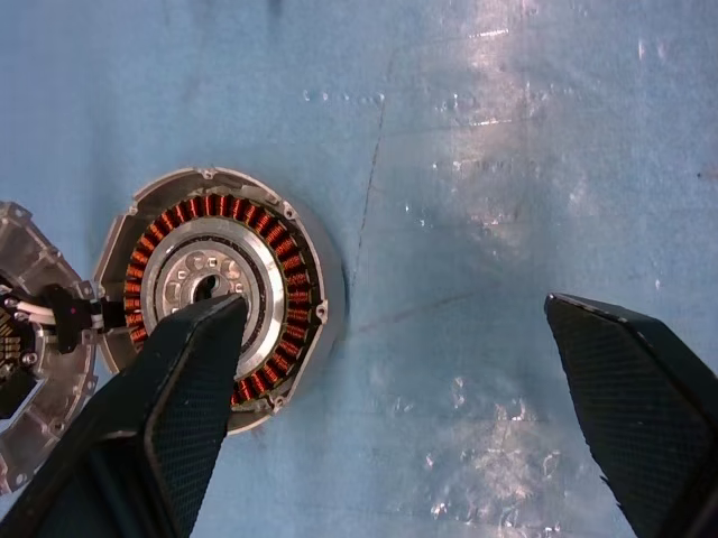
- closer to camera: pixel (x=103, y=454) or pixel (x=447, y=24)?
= pixel (x=103, y=454)
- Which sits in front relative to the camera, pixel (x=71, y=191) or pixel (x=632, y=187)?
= pixel (x=632, y=187)
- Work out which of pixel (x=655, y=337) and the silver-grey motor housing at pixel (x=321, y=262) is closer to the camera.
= pixel (x=655, y=337)
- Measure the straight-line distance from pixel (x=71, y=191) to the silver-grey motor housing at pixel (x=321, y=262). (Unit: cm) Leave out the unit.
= 15.6
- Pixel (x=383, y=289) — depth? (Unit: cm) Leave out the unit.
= 17.5
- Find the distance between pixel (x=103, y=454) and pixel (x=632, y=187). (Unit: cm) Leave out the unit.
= 16.4
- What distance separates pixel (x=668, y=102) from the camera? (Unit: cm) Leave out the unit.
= 14.4
